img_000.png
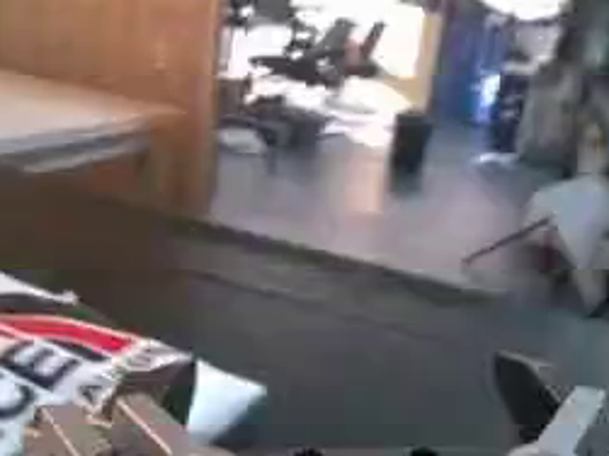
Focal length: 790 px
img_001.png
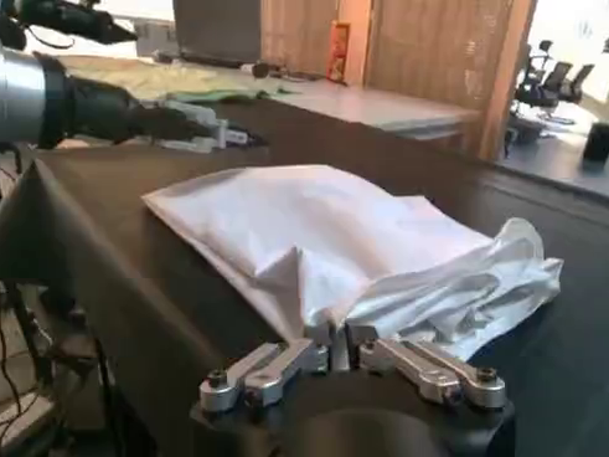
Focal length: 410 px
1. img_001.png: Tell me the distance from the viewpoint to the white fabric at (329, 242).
Roughly 0.31 meters.
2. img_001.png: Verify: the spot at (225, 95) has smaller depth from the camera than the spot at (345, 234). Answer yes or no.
No.
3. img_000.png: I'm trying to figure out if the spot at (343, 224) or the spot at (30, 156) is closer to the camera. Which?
The spot at (30, 156).
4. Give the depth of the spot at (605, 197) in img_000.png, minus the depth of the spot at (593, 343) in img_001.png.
3.19 meters.
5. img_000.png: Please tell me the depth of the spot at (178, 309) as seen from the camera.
Roughly 0.55 meters.
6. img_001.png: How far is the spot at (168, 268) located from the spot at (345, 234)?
Roughly 0.14 meters.
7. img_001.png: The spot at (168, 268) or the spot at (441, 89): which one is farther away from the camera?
The spot at (441, 89).
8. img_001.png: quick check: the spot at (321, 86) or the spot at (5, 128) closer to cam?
The spot at (5, 128).
